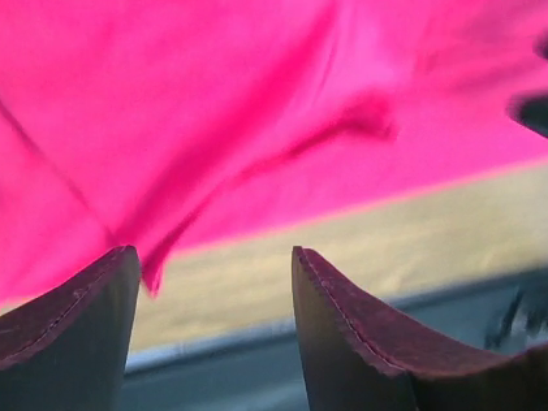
Report the depth value at the red cloth at pixel (83,69).
Maybe 20.3 centimeters.

Give me the side offset to the red cloth at pixel (83,69), measured from the fingertips.
Should be 5.4 centimeters to the left.

